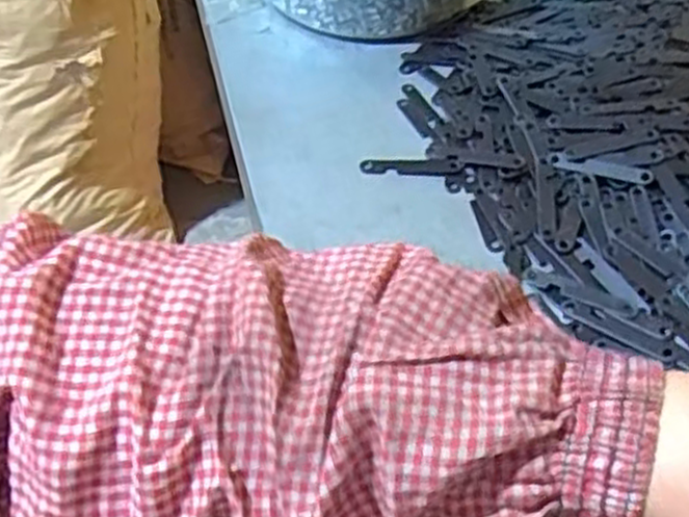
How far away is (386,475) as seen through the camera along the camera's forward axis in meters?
0.244

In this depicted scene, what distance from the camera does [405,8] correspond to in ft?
1.614

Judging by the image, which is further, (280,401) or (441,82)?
(441,82)

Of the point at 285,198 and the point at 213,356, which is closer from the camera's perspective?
the point at 213,356

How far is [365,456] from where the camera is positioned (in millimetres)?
253

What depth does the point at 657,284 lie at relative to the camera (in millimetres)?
371

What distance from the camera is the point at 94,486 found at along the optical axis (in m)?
0.270

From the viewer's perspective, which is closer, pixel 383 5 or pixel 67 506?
pixel 67 506

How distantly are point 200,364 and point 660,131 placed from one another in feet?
0.914

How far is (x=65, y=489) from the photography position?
26.7cm

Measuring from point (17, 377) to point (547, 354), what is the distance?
0.535ft

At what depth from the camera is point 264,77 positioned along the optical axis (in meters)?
0.485

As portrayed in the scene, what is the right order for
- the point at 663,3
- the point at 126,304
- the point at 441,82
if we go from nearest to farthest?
the point at 126,304 → the point at 441,82 → the point at 663,3

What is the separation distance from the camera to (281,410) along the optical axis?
25.9cm

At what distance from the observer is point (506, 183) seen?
417 mm

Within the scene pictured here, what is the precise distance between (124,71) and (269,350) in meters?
1.087

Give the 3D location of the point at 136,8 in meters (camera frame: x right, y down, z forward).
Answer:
(-0.308, -0.371, 1.225)

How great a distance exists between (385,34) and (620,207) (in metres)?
0.189

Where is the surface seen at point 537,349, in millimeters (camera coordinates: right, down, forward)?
(60, 28, 258)

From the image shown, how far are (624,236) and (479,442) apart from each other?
0.186 metres

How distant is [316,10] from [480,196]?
0.167 meters

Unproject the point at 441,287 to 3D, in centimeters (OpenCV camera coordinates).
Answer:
(3.2, 0.9, 27.7)

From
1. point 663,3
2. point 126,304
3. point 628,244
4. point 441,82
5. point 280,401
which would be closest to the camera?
point 280,401
